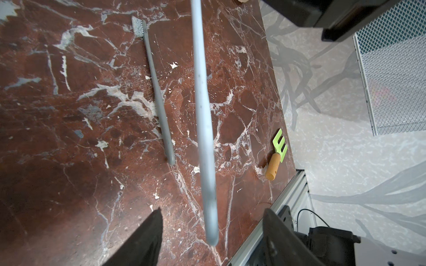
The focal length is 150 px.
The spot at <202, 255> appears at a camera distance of 22 cm.
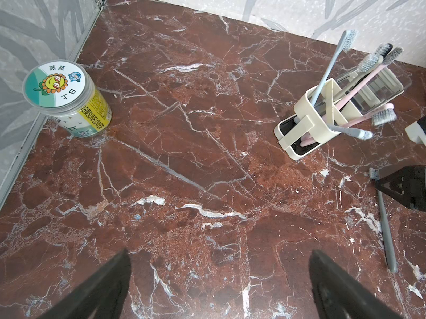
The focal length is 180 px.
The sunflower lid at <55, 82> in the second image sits 26 cm from the camera.
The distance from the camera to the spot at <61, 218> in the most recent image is 29 cm.
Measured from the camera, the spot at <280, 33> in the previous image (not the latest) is 55 cm away.
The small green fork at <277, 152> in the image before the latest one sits 42 cm from the camera.
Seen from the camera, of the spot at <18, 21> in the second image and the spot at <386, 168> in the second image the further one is the spot at <386, 168> in the second image.
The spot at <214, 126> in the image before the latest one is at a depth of 27 cm.
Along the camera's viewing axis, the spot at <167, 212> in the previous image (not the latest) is 19 cm out.
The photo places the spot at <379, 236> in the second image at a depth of 34 cm.
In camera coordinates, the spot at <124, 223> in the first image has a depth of 16 cm.
